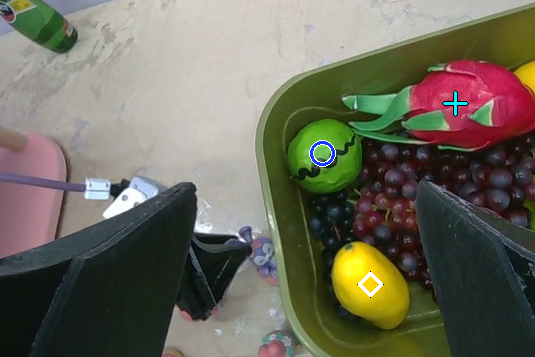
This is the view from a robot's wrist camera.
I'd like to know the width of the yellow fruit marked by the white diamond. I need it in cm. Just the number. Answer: 6.4
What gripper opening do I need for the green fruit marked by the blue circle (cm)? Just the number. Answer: 7.9
